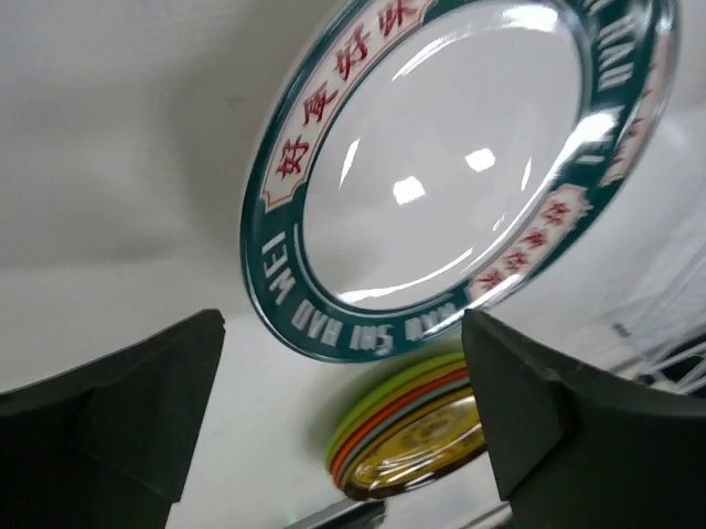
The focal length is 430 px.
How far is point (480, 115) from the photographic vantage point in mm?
171

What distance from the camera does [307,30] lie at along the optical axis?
0.399 feet

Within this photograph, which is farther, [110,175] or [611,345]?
[611,345]

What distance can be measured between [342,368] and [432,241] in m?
0.096

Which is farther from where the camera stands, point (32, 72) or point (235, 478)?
point (235, 478)

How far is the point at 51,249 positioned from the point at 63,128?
0.131 feet

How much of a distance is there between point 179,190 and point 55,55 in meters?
0.046

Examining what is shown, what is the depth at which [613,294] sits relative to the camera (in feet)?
1.269

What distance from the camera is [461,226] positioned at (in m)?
0.211

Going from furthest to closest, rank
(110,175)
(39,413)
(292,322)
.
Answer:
(292,322) > (110,175) > (39,413)

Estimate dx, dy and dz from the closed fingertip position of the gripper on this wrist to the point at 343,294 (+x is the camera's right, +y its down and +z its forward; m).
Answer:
(0.000, -0.005, 0.049)

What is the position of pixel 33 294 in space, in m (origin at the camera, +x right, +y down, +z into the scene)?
(-0.104, 0.008, 0.138)

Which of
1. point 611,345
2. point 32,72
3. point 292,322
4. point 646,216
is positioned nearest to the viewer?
point 32,72

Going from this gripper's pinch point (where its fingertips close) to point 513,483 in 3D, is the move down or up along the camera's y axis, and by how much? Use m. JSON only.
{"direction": "down", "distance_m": 0.034}

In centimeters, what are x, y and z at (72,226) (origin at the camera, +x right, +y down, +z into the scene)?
(-8.6, -1.3, 12.9)

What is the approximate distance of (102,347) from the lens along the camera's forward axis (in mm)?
164

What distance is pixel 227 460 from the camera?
263 mm

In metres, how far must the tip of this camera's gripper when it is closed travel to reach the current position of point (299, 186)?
0.047

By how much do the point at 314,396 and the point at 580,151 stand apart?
197 mm

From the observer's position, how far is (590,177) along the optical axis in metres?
0.221

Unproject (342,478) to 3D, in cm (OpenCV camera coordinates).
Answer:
(-0.9, 13.8, 28.4)

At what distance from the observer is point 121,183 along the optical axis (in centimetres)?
12.8

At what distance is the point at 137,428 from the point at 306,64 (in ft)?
0.339

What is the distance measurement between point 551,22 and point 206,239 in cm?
14.8

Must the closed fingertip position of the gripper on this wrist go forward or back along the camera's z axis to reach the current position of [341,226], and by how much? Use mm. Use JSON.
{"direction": "forward", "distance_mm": 24}

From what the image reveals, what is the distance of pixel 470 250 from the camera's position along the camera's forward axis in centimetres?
22.6

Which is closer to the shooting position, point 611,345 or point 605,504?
point 605,504
